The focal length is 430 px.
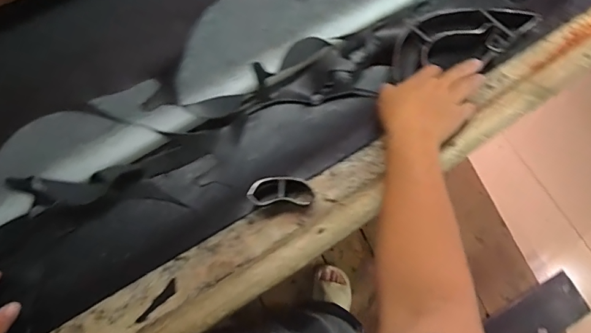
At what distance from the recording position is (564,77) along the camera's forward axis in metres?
0.57

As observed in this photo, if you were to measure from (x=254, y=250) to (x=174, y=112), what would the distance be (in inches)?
7.99

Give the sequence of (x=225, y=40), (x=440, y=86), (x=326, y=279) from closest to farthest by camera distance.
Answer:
(x=440, y=86) → (x=225, y=40) → (x=326, y=279)

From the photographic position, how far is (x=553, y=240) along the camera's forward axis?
5.725 ft

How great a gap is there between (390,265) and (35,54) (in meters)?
0.55

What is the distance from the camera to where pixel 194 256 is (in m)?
0.53

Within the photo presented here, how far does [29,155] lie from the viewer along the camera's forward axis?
0.52m

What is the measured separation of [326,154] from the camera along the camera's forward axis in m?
0.56

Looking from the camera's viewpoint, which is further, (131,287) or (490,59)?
(490,59)

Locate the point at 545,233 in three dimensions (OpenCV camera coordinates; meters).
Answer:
(1.026, 0.276, 1.772)

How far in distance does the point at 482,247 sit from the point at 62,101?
4.354 ft

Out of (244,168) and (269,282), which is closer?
(269,282)

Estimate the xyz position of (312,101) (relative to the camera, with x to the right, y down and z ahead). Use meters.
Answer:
(0.025, -0.092, 0.609)

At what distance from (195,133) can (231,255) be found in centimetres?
17.0

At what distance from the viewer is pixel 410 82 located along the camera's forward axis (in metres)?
0.53

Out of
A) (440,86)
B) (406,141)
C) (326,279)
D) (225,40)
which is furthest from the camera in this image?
(326,279)

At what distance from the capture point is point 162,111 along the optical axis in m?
0.55

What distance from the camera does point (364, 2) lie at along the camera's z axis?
2.006 ft

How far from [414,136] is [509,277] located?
1.19m

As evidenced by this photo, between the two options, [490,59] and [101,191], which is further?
[490,59]

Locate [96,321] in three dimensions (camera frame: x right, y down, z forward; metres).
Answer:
(-0.228, 0.177, 0.493)

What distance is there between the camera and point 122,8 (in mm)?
617

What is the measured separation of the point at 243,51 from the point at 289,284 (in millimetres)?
935
